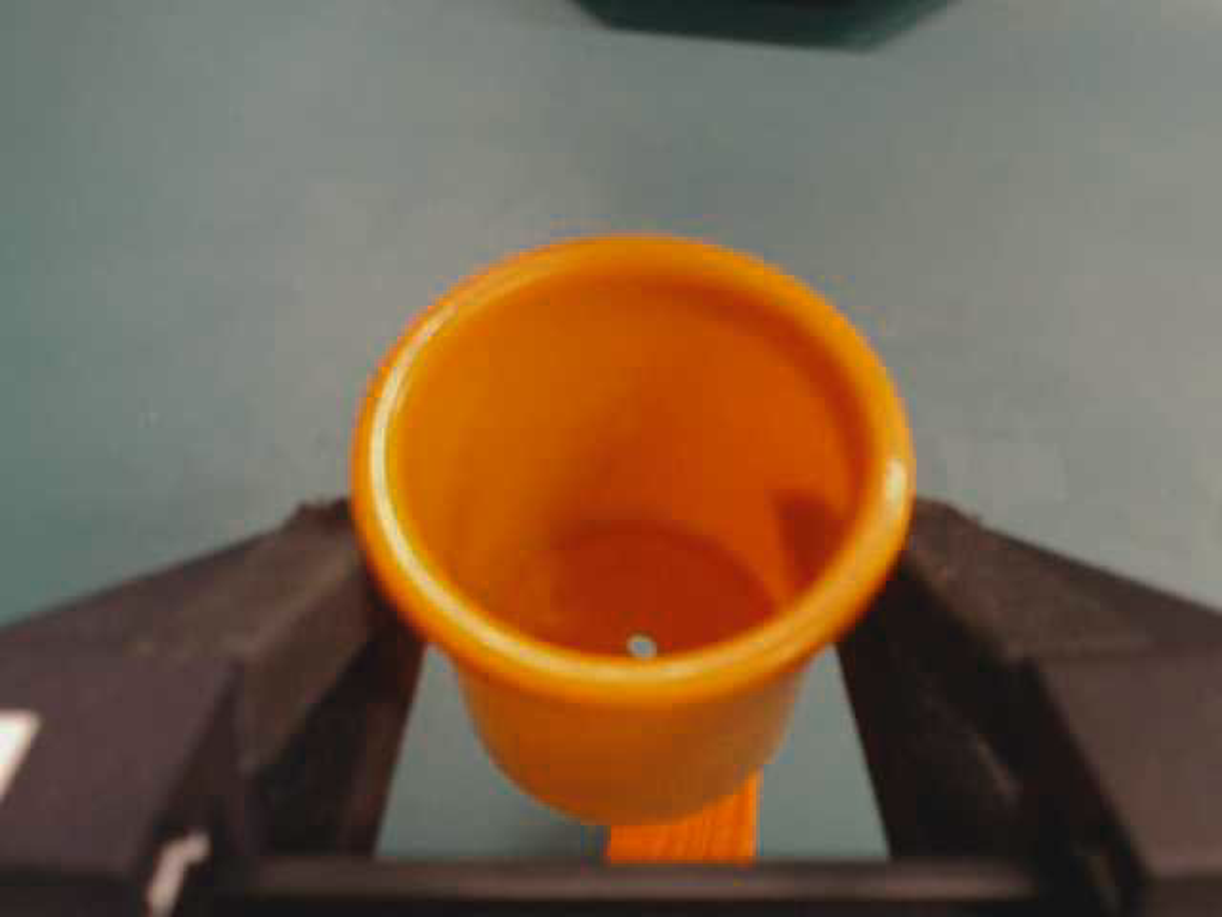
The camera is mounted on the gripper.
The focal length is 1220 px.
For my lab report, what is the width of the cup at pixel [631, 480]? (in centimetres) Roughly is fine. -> A gripper closing on the cup at pixel [631, 480] needs an opening of about 5 cm.
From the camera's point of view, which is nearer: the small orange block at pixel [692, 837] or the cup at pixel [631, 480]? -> Of the two, the small orange block at pixel [692, 837] and the cup at pixel [631, 480], the one nearest the camera is the cup.
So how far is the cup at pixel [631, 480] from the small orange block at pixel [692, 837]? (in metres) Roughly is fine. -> The 3D distance between the cup at pixel [631, 480] and the small orange block at pixel [692, 837] comes to 0.07 m.
